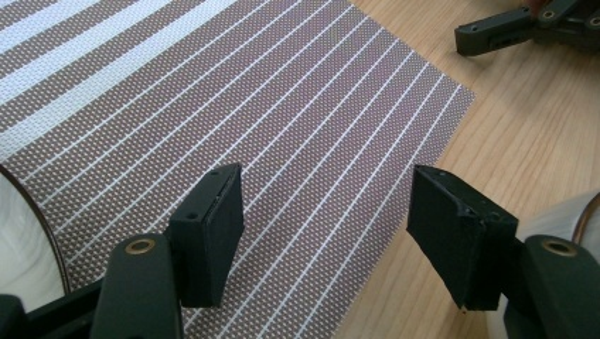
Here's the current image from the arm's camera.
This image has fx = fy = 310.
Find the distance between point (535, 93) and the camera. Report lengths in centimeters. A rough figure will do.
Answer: 22 centimeters
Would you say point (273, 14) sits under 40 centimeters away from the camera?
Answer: yes
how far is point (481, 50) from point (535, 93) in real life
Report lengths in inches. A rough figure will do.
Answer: 2 inches
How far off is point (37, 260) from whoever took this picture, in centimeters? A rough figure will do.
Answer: 10 centimeters
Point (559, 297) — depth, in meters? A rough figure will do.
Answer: 0.05 meters
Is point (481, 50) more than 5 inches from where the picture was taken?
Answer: yes
